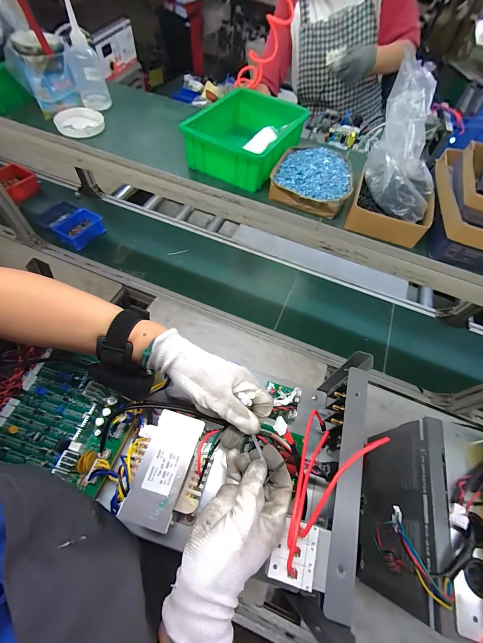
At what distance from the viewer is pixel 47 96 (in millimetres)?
614

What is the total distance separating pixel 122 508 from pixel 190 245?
939mm

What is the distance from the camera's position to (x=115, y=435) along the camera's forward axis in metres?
0.339

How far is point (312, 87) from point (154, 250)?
2.879 feet

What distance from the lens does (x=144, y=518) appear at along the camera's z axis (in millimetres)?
238

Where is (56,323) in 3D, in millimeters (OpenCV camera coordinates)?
(-175, 4, 243)

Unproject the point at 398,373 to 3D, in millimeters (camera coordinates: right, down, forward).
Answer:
(485, 171, 808)

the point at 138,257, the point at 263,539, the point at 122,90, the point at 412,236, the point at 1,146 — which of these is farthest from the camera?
the point at 1,146

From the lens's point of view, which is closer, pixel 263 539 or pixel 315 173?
pixel 263 539

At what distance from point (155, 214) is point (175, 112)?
1.575 ft

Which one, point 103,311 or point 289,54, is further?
point 289,54

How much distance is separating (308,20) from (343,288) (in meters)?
0.907

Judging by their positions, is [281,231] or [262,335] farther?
[262,335]

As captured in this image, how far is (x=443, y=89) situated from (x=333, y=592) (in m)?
1.918

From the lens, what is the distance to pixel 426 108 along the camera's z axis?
0.474 metres

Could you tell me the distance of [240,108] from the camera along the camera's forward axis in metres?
0.644

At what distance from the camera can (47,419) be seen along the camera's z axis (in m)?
0.352

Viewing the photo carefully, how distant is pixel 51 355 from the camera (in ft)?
1.327

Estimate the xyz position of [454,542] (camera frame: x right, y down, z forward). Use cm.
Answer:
(29.2, 30.6, 33.2)

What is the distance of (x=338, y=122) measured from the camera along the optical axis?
40.18 inches

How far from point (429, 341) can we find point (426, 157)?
59.9 centimetres

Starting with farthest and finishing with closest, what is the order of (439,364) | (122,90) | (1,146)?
1. (1,146)
2. (439,364)
3. (122,90)

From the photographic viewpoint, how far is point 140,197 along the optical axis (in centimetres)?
118.4
